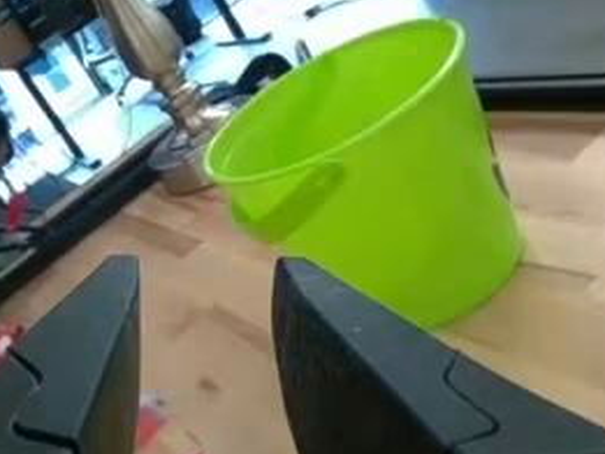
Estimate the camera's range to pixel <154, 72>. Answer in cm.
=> roughly 68.3 cm
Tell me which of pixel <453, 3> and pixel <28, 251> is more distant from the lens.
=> pixel <453, 3>
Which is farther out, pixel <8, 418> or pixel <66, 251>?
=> pixel <66, 251>
